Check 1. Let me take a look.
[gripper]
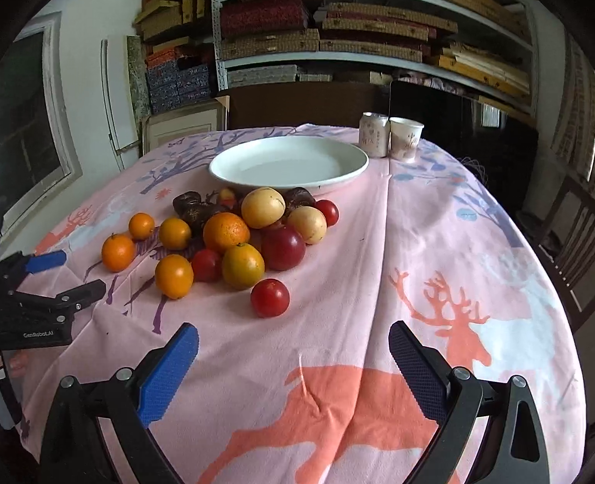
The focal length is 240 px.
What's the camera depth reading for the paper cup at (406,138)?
roughly 402 mm
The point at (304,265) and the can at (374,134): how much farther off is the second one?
roughly 200 mm
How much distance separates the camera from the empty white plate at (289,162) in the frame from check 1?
roughly 414 mm
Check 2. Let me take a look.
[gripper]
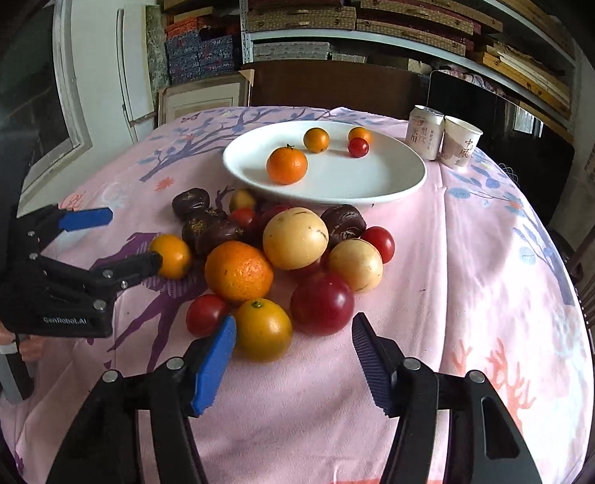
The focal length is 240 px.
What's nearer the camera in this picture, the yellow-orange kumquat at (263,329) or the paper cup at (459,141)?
the yellow-orange kumquat
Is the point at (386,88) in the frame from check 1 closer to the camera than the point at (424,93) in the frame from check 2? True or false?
false
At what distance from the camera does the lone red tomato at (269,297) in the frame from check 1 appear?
roughly 166 mm
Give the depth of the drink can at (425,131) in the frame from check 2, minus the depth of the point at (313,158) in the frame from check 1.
-110 mm
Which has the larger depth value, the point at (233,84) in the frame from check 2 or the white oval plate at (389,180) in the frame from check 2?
the point at (233,84) in the frame from check 2
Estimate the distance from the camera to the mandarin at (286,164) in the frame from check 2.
roughly 241 mm
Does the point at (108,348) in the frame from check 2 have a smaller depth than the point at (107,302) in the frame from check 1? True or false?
true
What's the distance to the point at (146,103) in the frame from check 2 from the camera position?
roughly 1089 mm
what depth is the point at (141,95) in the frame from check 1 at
roughly 1144 mm
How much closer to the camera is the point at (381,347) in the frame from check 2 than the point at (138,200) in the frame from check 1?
272 mm
